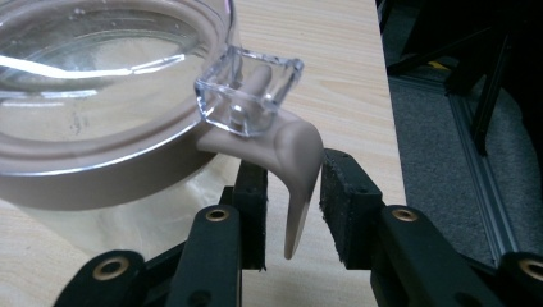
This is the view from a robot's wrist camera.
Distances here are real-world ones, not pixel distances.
### what is distance between the spot at pixel 374,76 and the spot at pixel 395,232
208 mm

### Find which of the spot at pixel 404,248 and the spot at pixel 374,76 lies farther from the camera.
The spot at pixel 374,76

### Which one is less deep in the scene, the spot at pixel 496,227 or the spot at pixel 395,232?
The spot at pixel 395,232

### What distance is the spot at pixel 471,41 from the camera at?
1117 mm

